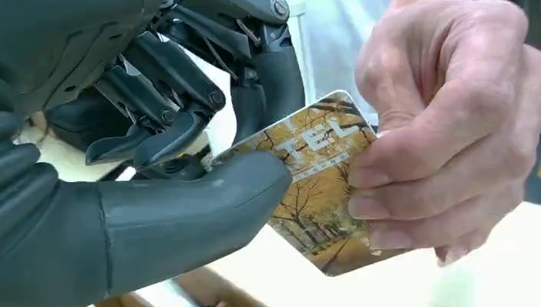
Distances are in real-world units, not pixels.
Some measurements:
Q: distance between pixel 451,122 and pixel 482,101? 1.2 cm
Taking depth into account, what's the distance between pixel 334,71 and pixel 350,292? 37.0 cm
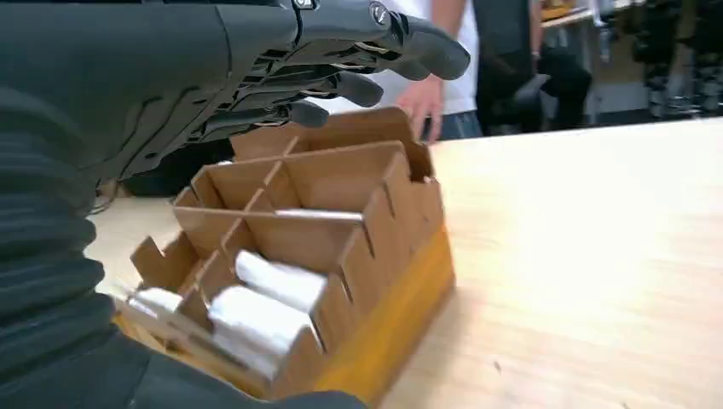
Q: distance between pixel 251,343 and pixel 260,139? 17.7 cm
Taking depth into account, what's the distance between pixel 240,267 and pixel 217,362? 7.1 cm
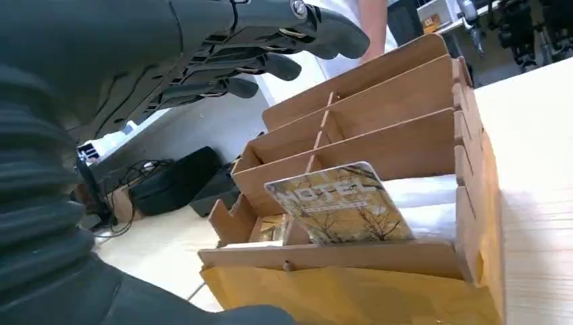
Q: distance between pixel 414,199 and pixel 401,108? 8.3 cm
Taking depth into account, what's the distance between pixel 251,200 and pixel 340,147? 11.7 cm
